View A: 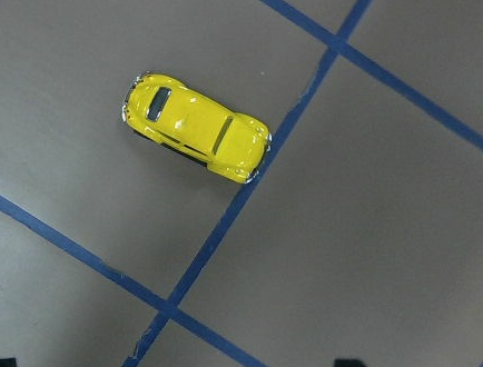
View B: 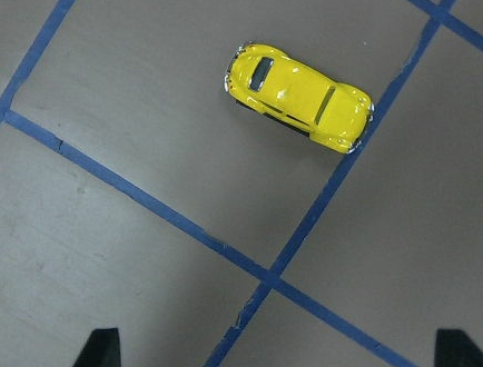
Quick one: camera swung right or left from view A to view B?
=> left
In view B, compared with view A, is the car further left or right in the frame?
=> right
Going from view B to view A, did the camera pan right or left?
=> right
